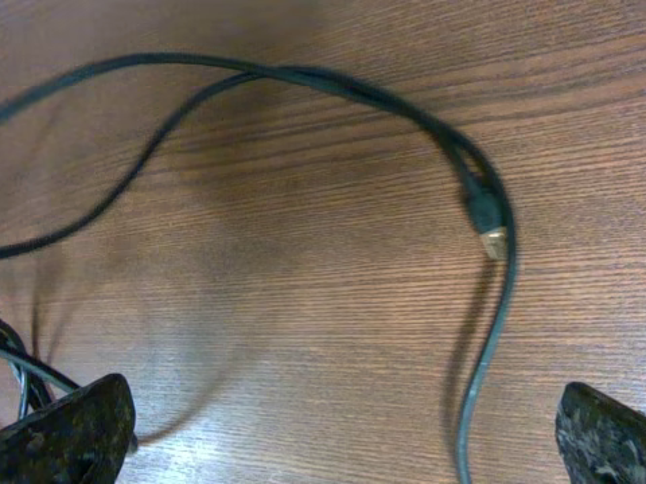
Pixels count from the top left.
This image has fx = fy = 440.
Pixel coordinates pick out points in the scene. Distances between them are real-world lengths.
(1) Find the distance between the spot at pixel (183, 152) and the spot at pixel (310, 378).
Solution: approximately 0.164 metres
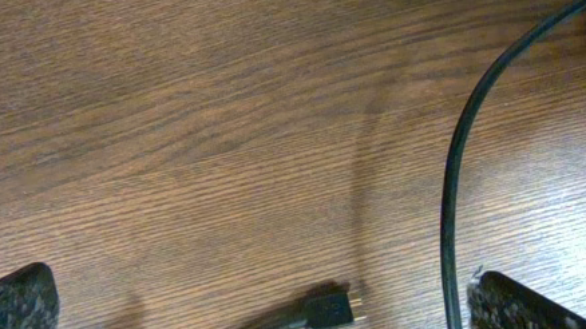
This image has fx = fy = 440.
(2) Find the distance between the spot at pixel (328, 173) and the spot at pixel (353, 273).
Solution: approximately 0.048 metres
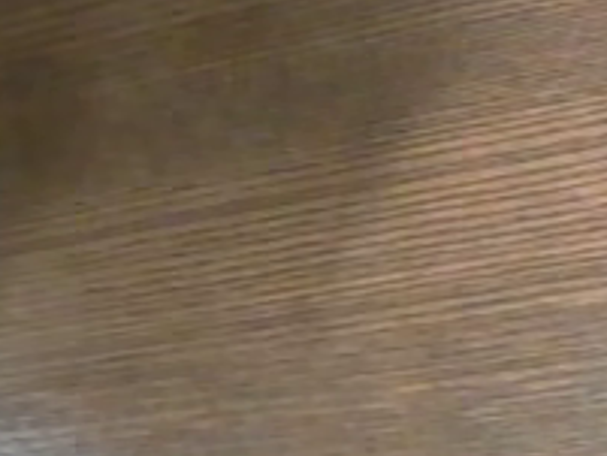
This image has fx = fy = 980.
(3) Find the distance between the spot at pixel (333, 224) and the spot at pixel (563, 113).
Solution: approximately 0.056 metres
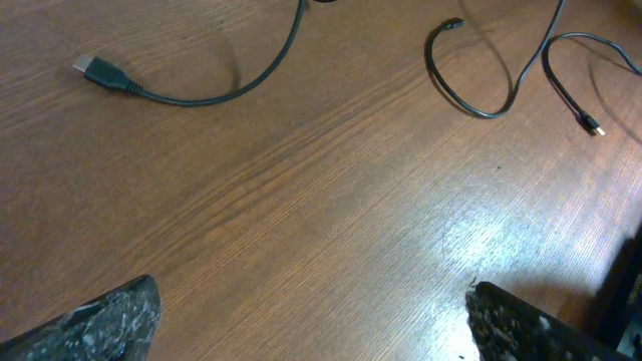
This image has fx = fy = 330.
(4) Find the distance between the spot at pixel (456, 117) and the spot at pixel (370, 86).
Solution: approximately 0.113 metres
